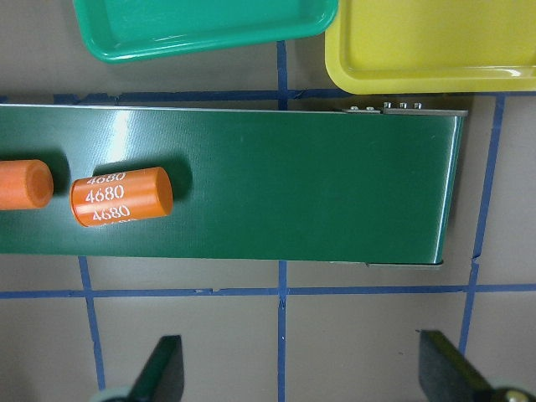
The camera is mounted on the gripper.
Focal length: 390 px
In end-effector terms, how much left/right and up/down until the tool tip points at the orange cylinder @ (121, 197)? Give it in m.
Left 0.147 meters, then up 0.039 meters
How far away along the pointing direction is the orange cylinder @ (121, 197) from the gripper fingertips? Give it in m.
0.198 meters
